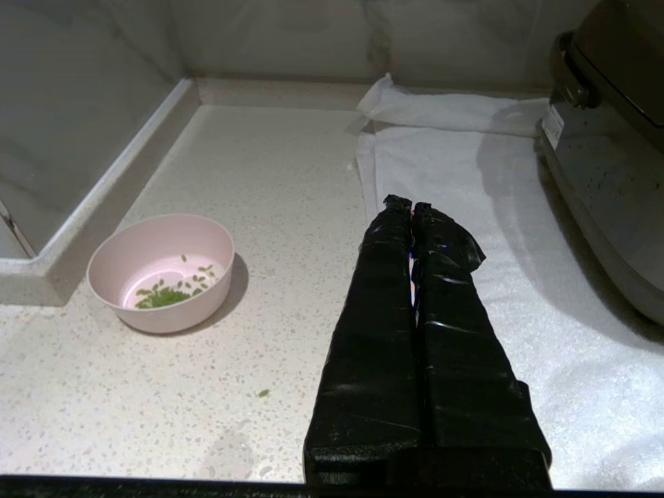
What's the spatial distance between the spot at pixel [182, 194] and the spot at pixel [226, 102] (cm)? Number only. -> 22.9
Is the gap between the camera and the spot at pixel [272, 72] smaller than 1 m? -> yes
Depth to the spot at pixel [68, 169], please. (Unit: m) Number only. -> 0.437
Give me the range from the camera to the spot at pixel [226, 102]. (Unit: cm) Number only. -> 69.9
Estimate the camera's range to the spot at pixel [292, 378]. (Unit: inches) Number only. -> 13.9
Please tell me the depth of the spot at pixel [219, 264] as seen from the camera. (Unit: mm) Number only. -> 431
